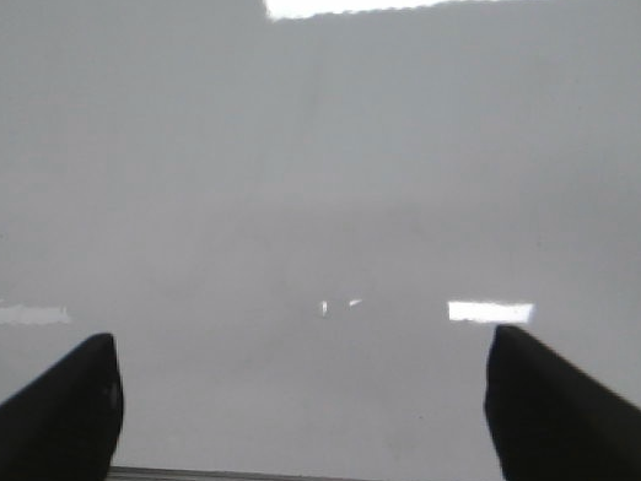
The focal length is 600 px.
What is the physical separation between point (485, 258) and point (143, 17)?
9.48 inches

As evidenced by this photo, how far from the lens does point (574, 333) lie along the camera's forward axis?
0.321 m

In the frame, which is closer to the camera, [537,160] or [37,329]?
[537,160]

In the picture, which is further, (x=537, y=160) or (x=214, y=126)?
(x=214, y=126)

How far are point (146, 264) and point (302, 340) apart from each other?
3.98 inches

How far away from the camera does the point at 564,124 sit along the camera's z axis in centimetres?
31.9

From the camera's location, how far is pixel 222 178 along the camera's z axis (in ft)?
1.129

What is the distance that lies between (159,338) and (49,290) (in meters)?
0.073

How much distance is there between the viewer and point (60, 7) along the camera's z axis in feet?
1.172

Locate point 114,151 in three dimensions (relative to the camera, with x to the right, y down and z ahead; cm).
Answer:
(-12.2, -5.3, 35.3)

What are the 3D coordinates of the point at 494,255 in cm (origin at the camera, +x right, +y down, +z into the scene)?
(9.3, 0.8, 32.5)

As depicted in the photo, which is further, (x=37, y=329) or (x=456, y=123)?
(x=37, y=329)

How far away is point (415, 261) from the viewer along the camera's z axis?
330 millimetres

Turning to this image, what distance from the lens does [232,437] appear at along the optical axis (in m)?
0.343

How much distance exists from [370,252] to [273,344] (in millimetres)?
75

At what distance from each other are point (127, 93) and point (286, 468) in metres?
0.233

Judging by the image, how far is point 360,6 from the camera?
33.1 cm

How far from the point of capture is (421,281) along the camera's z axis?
0.330 metres

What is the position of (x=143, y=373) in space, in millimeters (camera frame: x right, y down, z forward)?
(-102, 76, 350)

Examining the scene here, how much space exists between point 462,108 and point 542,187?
0.195 feet

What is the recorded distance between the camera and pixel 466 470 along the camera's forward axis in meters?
0.328
